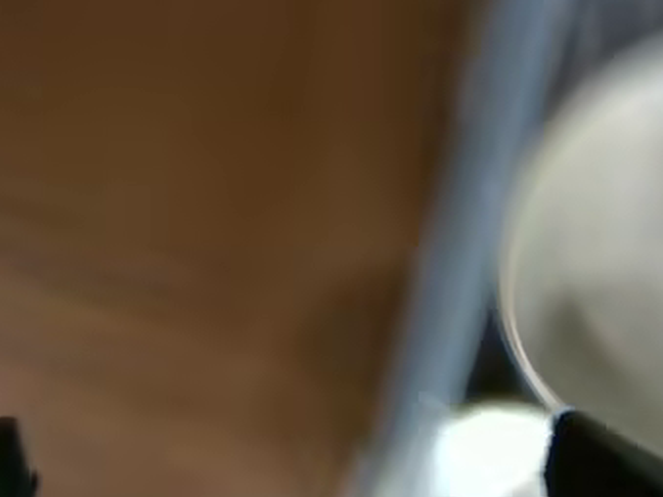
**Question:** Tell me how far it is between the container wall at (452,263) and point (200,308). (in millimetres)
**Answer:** 147 mm

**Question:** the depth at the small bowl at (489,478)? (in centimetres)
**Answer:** 37.6 cm

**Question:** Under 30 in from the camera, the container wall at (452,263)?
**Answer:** yep

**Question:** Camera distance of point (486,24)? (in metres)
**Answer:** 0.373 m

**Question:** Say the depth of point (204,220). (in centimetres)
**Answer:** 35.4 cm

